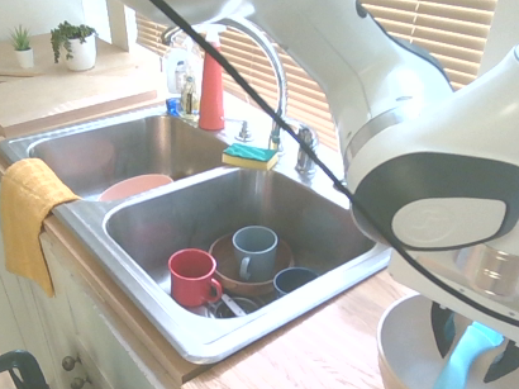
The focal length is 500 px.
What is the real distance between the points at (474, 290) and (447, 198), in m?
0.17
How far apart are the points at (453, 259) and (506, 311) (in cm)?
6.2
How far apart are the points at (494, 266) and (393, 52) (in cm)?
17.9
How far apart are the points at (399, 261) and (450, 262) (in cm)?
5.4
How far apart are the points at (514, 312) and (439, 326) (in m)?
0.10
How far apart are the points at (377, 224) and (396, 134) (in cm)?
5.9
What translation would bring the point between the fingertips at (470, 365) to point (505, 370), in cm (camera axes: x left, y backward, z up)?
-0.9, 5.2, 0.7
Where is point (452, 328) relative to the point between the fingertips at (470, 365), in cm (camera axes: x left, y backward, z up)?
3.0, 2.4, 4.3
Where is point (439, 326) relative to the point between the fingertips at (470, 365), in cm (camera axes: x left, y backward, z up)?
4.2, 2.2, 4.6
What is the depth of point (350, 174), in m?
0.35
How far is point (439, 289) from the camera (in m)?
0.47
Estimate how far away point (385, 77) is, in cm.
36.8
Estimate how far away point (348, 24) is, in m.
0.36
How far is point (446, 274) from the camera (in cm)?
45.6
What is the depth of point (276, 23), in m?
0.35
